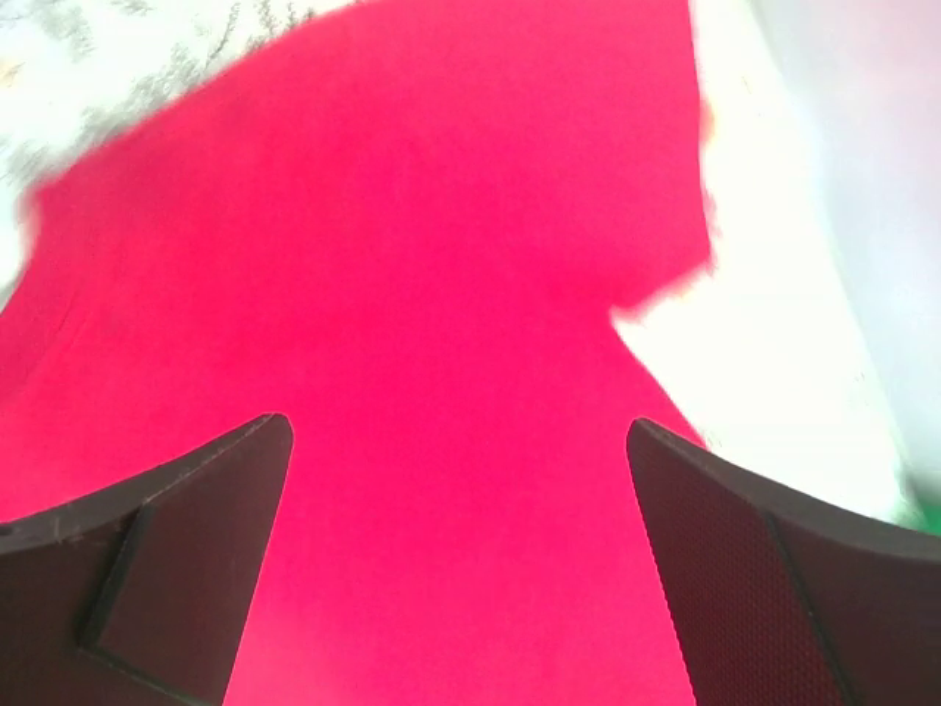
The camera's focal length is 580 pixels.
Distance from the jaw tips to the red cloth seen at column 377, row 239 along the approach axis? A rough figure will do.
14 centimeters from the fingertips.
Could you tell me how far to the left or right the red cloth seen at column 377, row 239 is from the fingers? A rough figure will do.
From here, 4 centimeters left.
